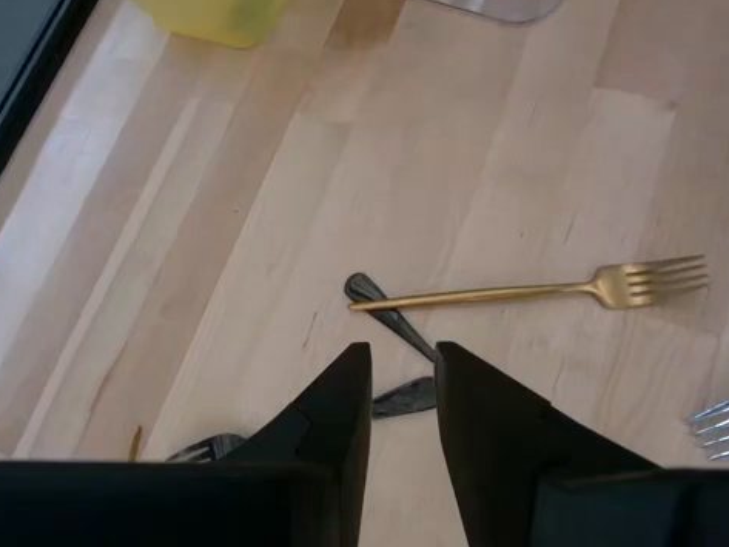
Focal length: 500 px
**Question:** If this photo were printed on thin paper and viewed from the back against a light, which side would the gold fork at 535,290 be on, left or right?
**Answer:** left

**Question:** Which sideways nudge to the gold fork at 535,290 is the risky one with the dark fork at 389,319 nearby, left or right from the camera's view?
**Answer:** left

